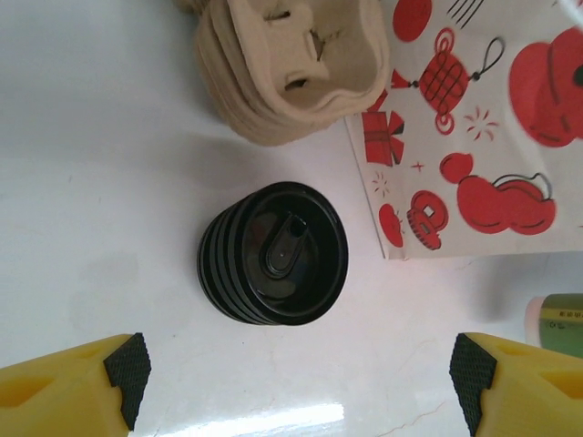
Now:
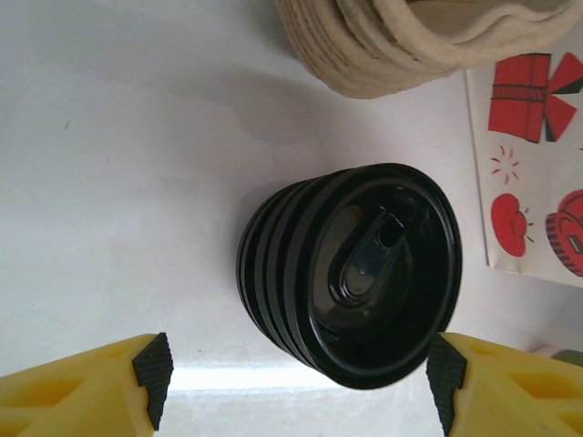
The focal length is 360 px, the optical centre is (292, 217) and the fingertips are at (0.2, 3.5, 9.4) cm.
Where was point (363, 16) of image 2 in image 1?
[257, 101]
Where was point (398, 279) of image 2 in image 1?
[309, 260]
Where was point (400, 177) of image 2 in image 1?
[296, 190]
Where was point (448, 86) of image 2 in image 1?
[335, 135]
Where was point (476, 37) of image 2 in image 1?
[321, 108]
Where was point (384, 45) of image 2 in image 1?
[272, 115]
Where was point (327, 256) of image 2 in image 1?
[257, 247]
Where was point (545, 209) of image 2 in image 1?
[405, 209]
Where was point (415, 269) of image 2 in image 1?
[320, 253]
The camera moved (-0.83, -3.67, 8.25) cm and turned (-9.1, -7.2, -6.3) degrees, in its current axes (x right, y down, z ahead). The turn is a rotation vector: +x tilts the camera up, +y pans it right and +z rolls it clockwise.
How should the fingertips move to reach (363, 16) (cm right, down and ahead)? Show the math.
Same point in image 1: (257, 101)
Lens distortion: small
Without the rotation = (257, 101) rotated by (9.1, 7.2, 6.3) degrees = (319, 33)
Shift in x = 319 − 363 = -44 px
Pixels from centre = 319 − 292 = 27 px
Depth = (focal length × move right − pixels from centre × move ahead) ÷ shift = (360 × (-0.83) − 27 × 8.25) ÷ (-44) = (-298.8 − 222.75) ÷ (-44) = -521.55 ÷ (-44) = 11.9 cm
Right of the camera = (x − centre x) × depth ÷ focal length = (363 − 292) × 11.9 ÷ 360 = 2.3 cm
Down from the camera = (y − centre y) × depth ÷ focal length = (16 − 217) × 11.9 ÷ 360 = -6.6 cm
From the fingertips = (right, down, depth) − fingertips = (2.3, -6.6, 11.9) − (0.2, 3.5, 9.4) = (2.1, -10.1, 2.5) cm
Between the fingers? no
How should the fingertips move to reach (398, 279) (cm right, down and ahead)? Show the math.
Same point in image 1: (309, 260)
Lens distortion: small
Without the rotation = (309, 260) rotated by (9.1, 7.2, 6.3) degrees = (353, 207)
Shift in y = 207 − 279 = -72 px
Pixels from centre = 207 − 217 = -10 px
Depth = (focal length × move down − pixels from centre × move ahead) ÷ shift = (360 × (-3.67) − (-10) × 8.25) ÷ (-72) = (-1321.2 − (-82.5)) ÷ (-72) = -1238.7 ÷ (-72) = 17.2 cm
Right of the camera = (x − centre x) × depth ÷ focal length = (398 − 292) × 17.2 ÷ 360 = 5.1 cm
Down from the camera = (y − centre y) × depth ÷ focal length = (279 − 217) × 17.2 ÷ 360 = 3.0 cm
From the fingertips = (right, down, depth) − fingertips = (5.1, 3.0, 17.2) − (0.2, 3.5, 9.4) = (4.9, -0.5, 7.8) cm
Between the fingers? no
